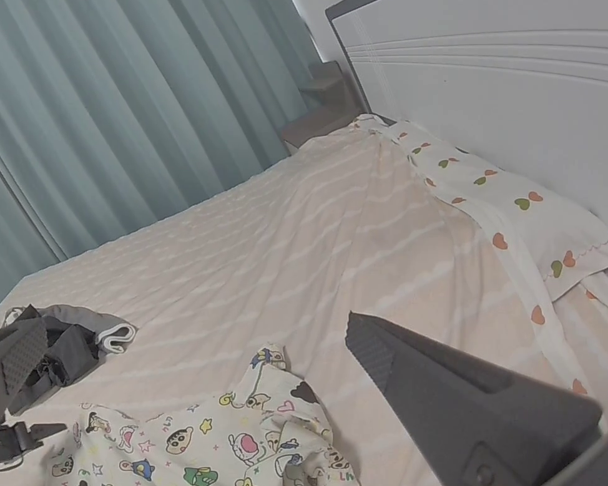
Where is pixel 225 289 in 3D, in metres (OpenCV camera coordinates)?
(-0.175, 0.109, 0.743)

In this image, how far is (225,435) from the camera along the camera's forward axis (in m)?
0.439

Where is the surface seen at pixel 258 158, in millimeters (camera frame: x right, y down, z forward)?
(-218, -424, 1602)

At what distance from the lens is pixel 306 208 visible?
75.0cm

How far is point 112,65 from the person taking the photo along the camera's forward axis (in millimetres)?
1132

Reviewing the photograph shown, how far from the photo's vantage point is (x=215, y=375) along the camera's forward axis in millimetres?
550

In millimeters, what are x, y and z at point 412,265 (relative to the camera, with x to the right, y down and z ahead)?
(150, 34, 470)

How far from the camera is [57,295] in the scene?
104.4 cm

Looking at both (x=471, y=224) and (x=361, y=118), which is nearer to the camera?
(x=471, y=224)

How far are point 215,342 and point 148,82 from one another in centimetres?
122.2

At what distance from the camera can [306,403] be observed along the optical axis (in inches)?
16.24

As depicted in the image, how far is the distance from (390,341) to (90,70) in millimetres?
1619

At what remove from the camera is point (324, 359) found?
1.529ft

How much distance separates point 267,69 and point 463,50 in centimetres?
112.2

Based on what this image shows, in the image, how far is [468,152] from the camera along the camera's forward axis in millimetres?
717

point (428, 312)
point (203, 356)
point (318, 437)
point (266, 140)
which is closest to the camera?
point (318, 437)

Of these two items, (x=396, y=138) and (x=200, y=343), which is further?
(x=396, y=138)

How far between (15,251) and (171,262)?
129.9 centimetres

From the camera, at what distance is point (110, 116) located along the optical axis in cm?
124.2

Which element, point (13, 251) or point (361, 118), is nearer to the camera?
point (361, 118)

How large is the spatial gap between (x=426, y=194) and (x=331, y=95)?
0.967 meters

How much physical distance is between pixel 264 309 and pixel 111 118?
1240mm

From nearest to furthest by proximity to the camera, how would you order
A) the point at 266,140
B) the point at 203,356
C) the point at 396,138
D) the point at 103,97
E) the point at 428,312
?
the point at 428,312 → the point at 203,356 → the point at 396,138 → the point at 103,97 → the point at 266,140
